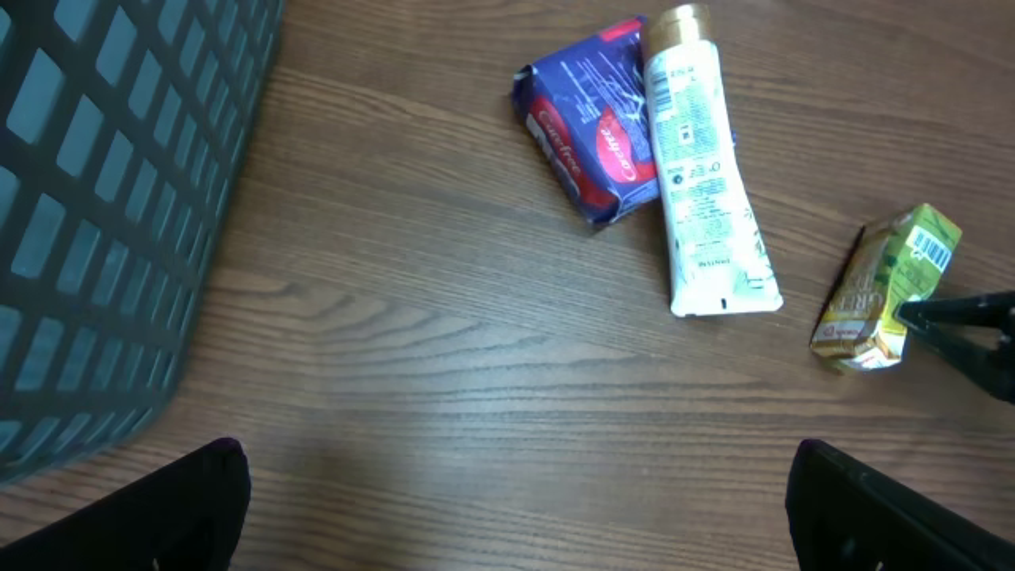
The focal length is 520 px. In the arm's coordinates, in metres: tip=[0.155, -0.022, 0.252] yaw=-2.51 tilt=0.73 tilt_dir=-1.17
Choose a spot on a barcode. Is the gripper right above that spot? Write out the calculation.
Barcode: at (928, 248)
Going straight down, the gripper lands at: (431, 430)
Gap right in the picture ≈ 0.364 m
Gap up in the picture ≈ 0.135 m
Picture right, in the arm's axes = (cos(yaw), sin(yaw)) = (cos(-2.51), sin(-2.51)) = (-0.807, -0.590)
Picture up, in the arm's axes = (-sin(yaw), cos(yaw)) = (0.590, -0.807)
Move = gap right × picture right + gap up × picture up = 0.364 × (-0.807, -0.590) + 0.135 × (0.590, -0.807) = (-0.214, -0.324) m
New position = tip + move = (0.155, -0.022) + (-0.214, -0.324) = (-0.059, -0.346) m
Length of the move = √((-0.214)² + (-0.324)²) = 0.388 m
Lined up (within 0.02 m)? 0.388 ≥ 0.02, so no
